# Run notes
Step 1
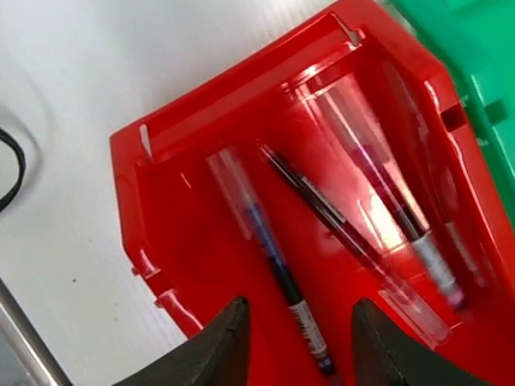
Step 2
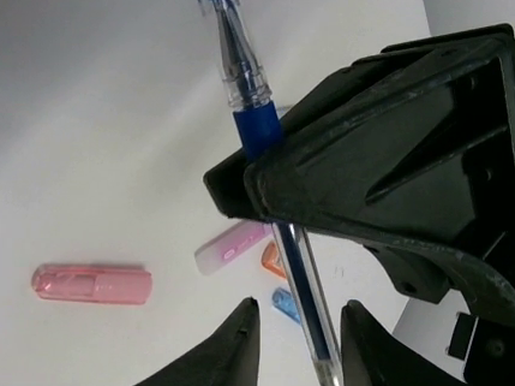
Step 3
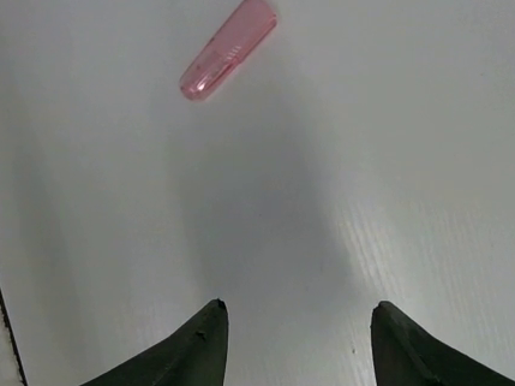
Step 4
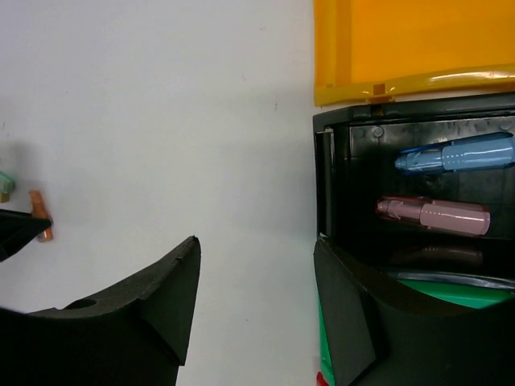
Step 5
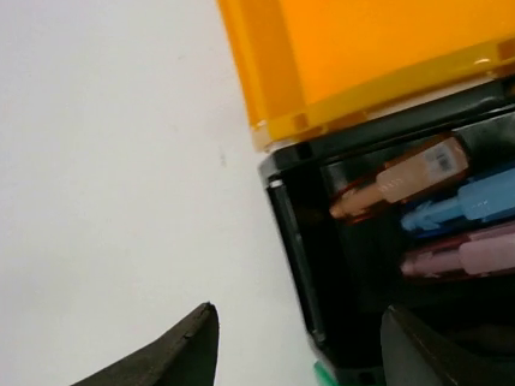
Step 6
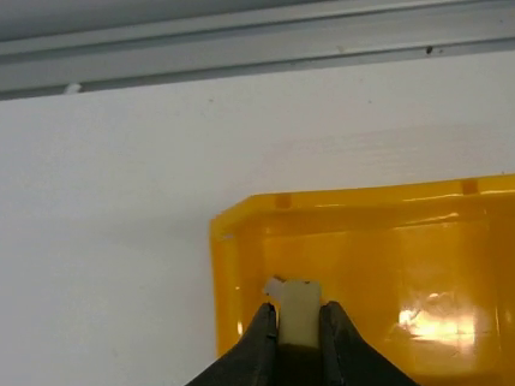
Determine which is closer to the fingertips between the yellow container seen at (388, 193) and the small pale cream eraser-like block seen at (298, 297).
closer: the small pale cream eraser-like block
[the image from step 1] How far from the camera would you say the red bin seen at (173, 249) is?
Estimated at 17.5 centimetres.
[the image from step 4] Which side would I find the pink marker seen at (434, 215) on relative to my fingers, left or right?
From what I can see, right.
